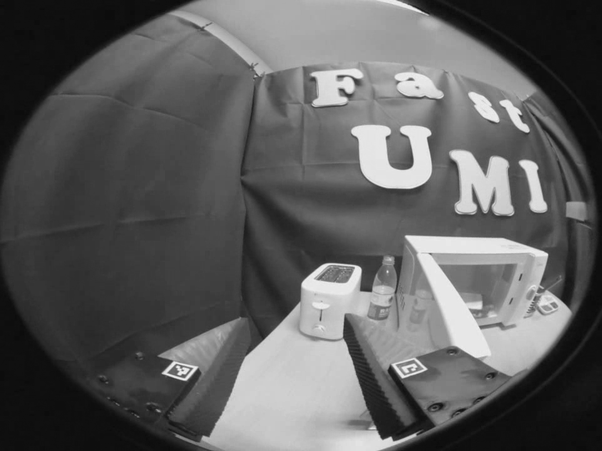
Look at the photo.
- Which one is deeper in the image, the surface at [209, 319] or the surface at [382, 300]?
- the surface at [209, 319]
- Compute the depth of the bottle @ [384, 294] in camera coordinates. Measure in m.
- roughly 0.473 m
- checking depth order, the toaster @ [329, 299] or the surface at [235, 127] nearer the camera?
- the toaster @ [329, 299]
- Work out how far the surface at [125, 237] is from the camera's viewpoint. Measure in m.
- roughly 0.402 m
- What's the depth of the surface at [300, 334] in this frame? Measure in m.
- roughly 0.465 m
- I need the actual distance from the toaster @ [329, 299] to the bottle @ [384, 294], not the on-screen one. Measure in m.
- roughly 0.167 m
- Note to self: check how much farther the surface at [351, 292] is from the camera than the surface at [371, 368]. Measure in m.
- roughly 0.358 m
